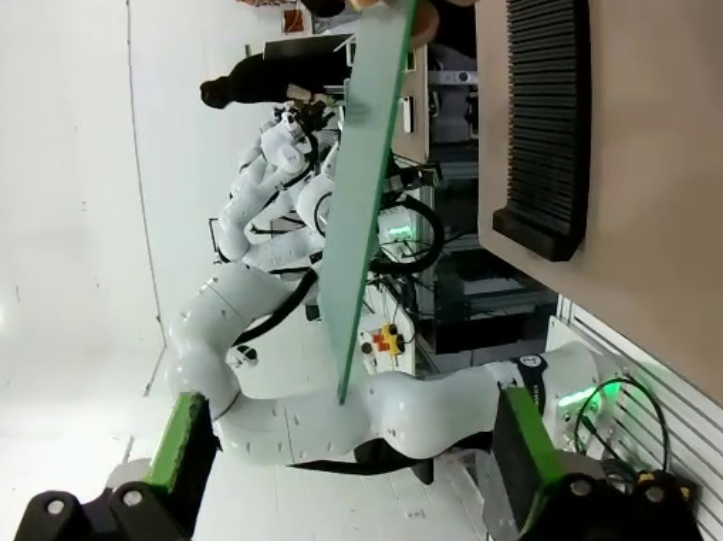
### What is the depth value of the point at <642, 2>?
43.3 cm

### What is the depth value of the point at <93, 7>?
376.1 cm

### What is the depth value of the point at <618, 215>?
54.3 cm

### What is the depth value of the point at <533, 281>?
218.5 cm

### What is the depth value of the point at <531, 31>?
62.9 cm

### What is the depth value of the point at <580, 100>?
56.3 cm

